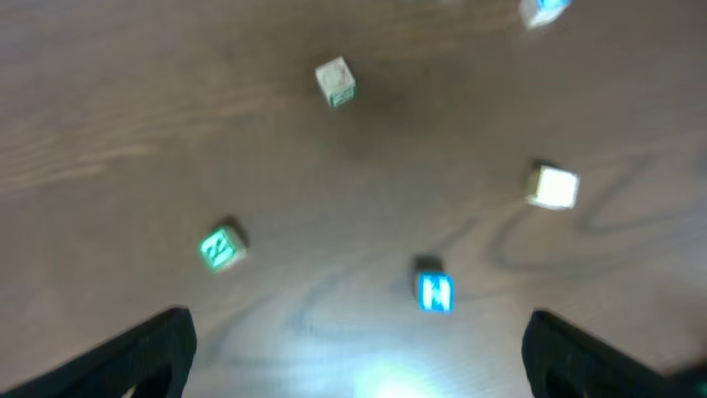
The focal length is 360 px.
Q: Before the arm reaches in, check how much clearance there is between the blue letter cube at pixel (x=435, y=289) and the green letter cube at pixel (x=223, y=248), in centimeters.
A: 16.5
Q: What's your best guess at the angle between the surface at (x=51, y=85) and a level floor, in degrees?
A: 0
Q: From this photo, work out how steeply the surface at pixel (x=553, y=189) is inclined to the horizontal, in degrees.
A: 1
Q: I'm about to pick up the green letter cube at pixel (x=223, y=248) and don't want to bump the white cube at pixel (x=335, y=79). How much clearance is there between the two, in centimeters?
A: 15.6
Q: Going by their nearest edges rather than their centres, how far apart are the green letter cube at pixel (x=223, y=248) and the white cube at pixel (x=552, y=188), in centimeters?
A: 28.0
